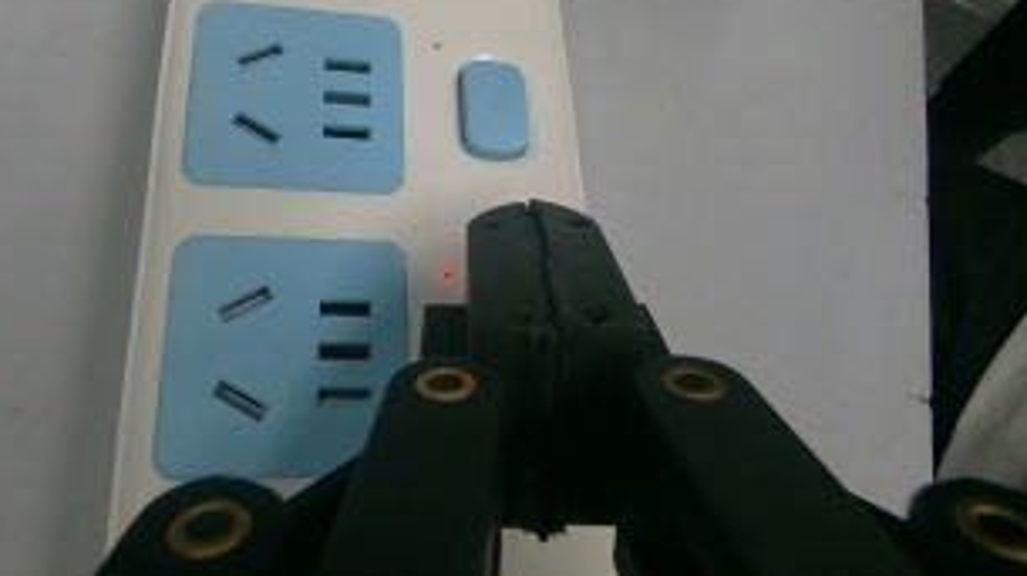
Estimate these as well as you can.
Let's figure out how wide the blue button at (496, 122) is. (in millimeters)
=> 12 mm.
